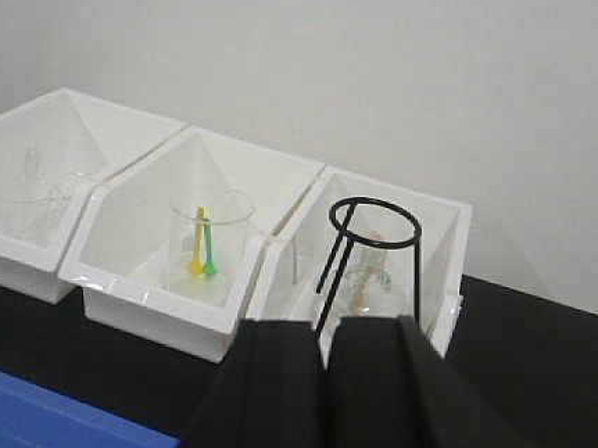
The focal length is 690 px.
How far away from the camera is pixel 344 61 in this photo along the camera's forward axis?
0.721 m

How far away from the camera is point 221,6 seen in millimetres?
737

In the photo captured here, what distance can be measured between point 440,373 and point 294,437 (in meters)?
0.024

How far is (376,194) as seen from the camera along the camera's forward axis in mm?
692

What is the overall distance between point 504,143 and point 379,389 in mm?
650

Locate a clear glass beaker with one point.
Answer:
[211, 239]

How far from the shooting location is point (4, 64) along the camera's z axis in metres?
0.859

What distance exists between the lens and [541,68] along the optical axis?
66.3 centimetres

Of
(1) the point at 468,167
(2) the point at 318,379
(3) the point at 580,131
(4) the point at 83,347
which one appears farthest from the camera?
(1) the point at 468,167

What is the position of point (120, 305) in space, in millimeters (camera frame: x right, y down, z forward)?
(-148, 68, 588)

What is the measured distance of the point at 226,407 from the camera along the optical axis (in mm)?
91

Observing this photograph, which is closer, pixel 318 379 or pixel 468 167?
pixel 318 379

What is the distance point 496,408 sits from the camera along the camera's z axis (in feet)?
1.962

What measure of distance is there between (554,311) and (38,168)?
0.569 m

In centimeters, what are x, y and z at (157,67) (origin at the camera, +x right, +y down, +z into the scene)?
(-16.2, -18.0, 79.4)

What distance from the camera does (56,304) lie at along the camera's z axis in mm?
627

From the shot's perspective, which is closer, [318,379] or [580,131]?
[318,379]

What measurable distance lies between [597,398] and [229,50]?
1.663 feet
